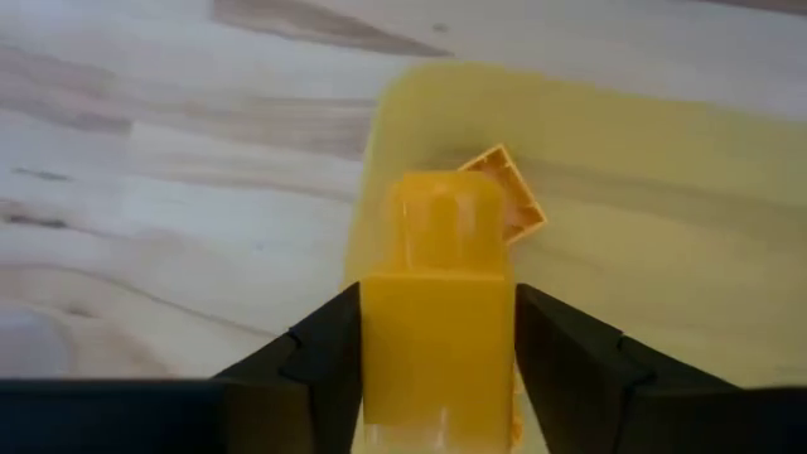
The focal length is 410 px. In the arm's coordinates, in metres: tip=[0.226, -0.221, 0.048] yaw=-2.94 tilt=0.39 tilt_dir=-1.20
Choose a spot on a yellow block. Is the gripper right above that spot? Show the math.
Yellow block: pixel (440, 317)
Spot straight below the gripper: (442, 298)
Gap right in the image ≈ -0.001 m
Gap up in the image ≈ -0.001 m
Image right, in the arm's axes = (cos(yaw), sin(yaw)) = (cos(-2.94), sin(-2.94)) = (-0.980, -0.200)
Image up, in the arm's axes = (-sin(yaw), cos(yaw)) = (0.200, -0.980)
Move = gap right × image right + gap up × image up = -0.001 × (-0.980, -0.200) + (-0.001) × (0.200, -0.980) = (0.001, 0.001) m
Target = tip + move = (0.226, -0.221) + (0.001, 0.001) = (0.227, -0.220) m
Length of the move = √(0.001² + 0.001²) = 0.001 m
Lined up (within 0.02 m)? 0.001 < 0.02, so yes
